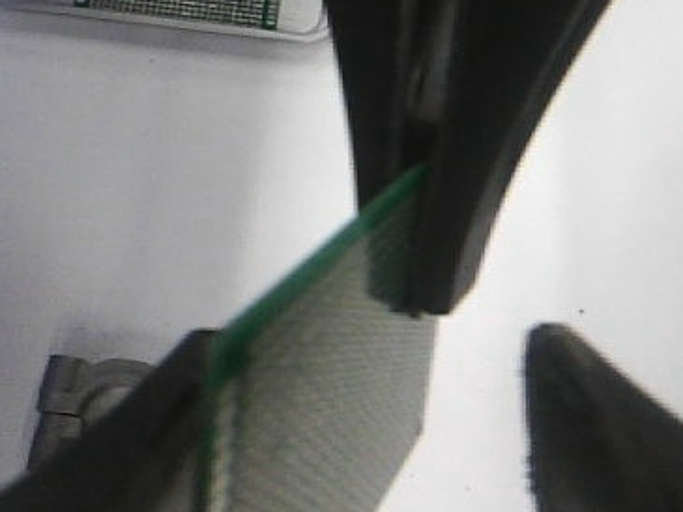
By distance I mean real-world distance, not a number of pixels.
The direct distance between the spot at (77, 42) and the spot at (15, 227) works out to 7.7 centimeters.
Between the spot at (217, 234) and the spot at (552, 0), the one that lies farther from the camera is the spot at (217, 234).
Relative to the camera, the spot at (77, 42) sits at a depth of 35.3 centimeters.
